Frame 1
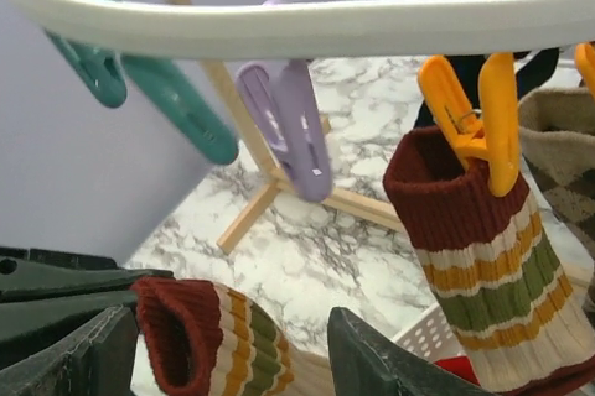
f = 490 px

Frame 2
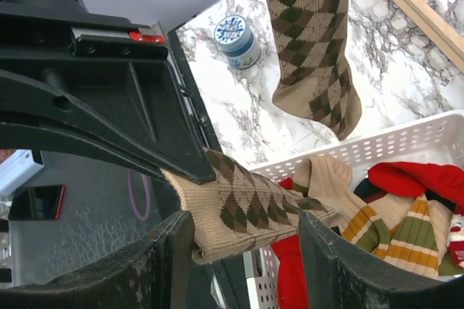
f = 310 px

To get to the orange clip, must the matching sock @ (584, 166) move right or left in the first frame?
Left.

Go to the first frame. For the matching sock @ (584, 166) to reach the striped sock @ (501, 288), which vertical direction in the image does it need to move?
Down.

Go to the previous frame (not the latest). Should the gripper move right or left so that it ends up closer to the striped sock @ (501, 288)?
Right.

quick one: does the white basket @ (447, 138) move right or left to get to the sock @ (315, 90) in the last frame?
Left.

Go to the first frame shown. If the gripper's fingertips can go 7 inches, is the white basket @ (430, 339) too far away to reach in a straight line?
Yes.

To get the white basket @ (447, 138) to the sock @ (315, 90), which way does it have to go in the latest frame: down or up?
Up.

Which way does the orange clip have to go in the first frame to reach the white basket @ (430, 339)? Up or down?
Down.

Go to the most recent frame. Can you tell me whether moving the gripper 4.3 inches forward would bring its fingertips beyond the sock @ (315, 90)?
No.

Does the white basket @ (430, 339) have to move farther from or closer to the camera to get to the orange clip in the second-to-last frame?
Closer.

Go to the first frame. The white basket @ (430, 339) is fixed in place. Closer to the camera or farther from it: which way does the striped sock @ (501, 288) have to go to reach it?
Farther.

